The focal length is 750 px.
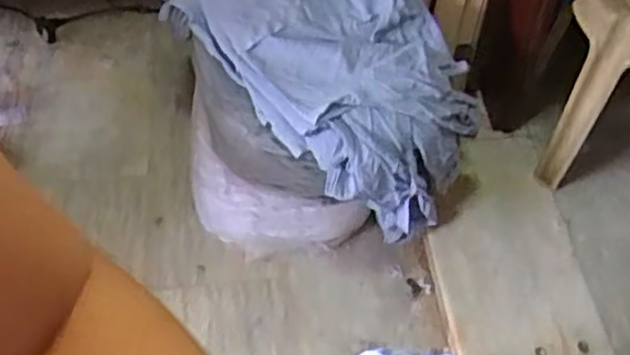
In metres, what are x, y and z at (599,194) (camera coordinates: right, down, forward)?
(0.618, 0.035, 1.653)

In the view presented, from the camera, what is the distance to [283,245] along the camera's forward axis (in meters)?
1.58

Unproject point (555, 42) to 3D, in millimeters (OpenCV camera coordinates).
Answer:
(529, -297, 1660)

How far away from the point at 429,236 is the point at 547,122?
0.48 metres

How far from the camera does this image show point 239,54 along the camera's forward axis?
1381 mm

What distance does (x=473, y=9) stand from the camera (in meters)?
1.69

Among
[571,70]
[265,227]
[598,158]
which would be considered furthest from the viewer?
[598,158]

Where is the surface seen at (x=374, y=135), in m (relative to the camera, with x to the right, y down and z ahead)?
(0.106, -0.075, 1.332)

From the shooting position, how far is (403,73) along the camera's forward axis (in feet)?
4.53

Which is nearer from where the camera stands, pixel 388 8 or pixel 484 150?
pixel 388 8

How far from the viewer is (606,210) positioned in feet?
5.38

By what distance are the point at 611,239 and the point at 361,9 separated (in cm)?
72.6

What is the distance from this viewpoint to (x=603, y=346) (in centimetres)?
145.1

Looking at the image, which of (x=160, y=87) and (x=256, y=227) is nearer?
(x=256, y=227)

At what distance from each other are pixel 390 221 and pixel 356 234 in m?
0.18

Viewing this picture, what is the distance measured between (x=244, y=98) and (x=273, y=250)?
1.191 ft

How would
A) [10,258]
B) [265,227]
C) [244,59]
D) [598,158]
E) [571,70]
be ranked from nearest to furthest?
[10,258] → [244,59] → [265,227] → [571,70] → [598,158]

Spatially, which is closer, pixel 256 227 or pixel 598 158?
pixel 256 227

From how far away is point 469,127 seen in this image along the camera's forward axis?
4.679ft

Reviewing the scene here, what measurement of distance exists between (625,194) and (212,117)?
0.90m

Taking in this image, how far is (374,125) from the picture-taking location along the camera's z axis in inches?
52.35

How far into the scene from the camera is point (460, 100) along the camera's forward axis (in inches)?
55.63

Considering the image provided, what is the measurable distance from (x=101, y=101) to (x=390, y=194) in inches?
33.84
